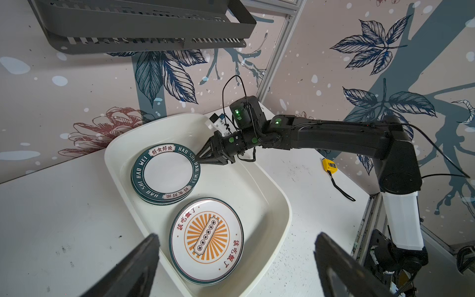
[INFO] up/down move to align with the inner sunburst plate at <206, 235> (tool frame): 12 inches down
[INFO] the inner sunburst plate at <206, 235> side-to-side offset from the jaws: 3 inches left
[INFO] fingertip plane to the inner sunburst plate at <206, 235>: 9 inches
